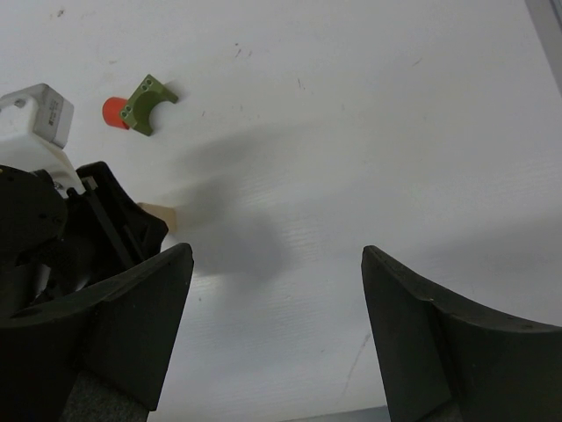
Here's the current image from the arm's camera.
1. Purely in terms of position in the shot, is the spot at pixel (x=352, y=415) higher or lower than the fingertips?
The spot at pixel (x=352, y=415) is lower in the shot.
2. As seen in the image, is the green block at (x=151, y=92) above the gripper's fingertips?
Yes.
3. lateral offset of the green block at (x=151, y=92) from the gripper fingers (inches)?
Looks like 6.0 inches left.
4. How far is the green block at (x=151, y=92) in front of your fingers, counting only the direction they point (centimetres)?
Around 26.7 centimetres to go.
